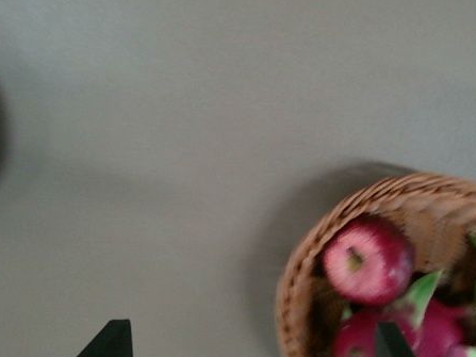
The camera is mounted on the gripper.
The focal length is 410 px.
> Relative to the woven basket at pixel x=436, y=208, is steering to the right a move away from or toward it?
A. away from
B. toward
B.
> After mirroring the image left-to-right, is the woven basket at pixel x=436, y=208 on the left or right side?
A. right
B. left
B.
